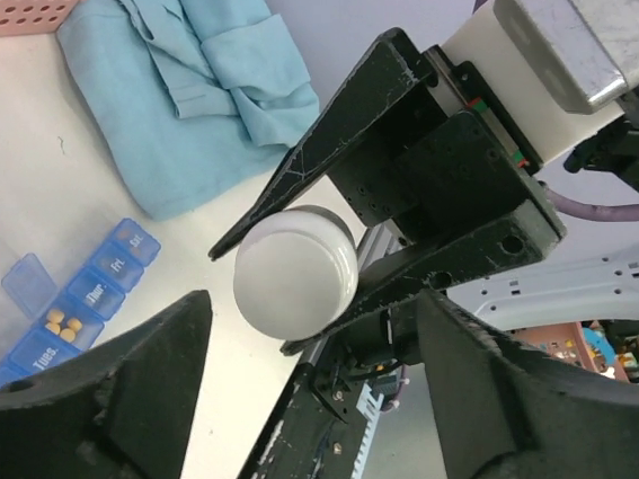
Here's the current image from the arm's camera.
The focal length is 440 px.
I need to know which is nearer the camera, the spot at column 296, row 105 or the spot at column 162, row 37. The spot at column 162, row 37.
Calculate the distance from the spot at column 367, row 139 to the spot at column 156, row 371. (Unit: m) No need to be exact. 0.14 m.
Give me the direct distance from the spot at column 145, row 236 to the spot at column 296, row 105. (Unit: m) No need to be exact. 0.31 m.
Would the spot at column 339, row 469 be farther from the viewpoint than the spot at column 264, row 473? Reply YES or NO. YES.
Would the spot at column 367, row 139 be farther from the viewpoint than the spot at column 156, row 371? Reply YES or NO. YES.
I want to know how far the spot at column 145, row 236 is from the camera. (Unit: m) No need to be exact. 0.37 m.
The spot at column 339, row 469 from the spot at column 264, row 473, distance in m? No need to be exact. 0.10 m.
